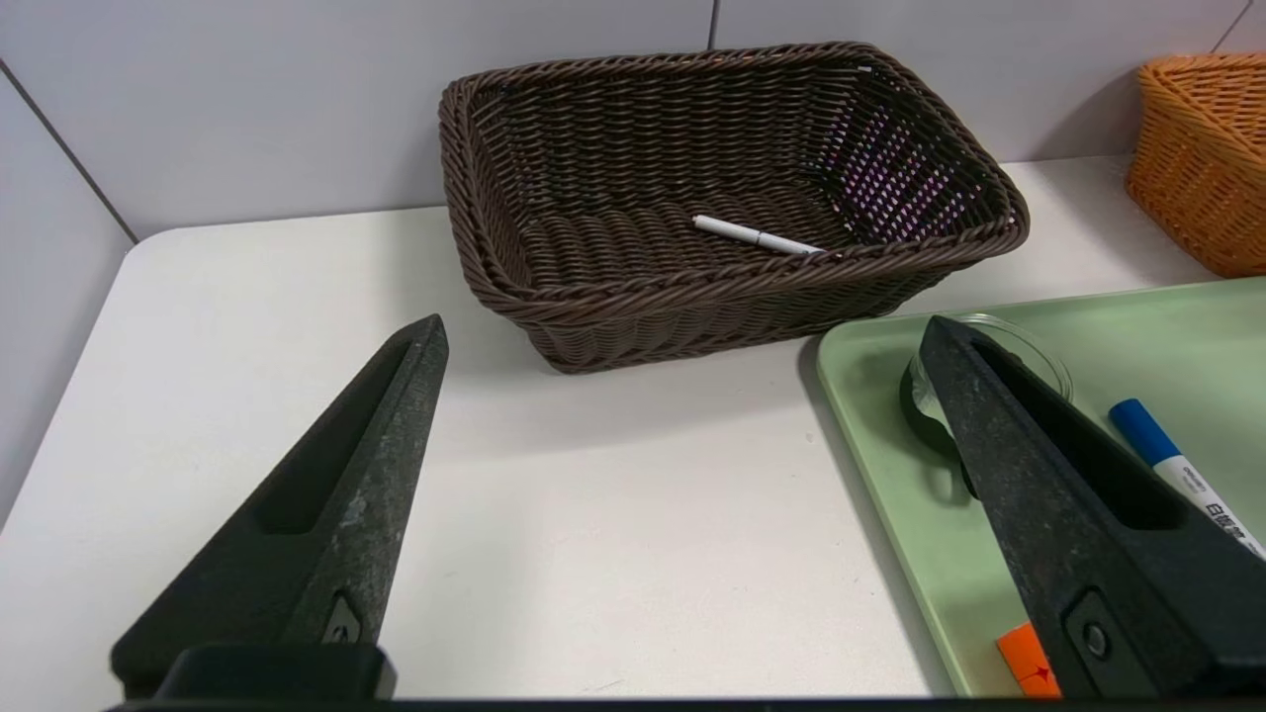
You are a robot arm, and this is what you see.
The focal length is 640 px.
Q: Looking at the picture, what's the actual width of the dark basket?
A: ~193 millimetres
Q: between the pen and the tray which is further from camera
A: The pen
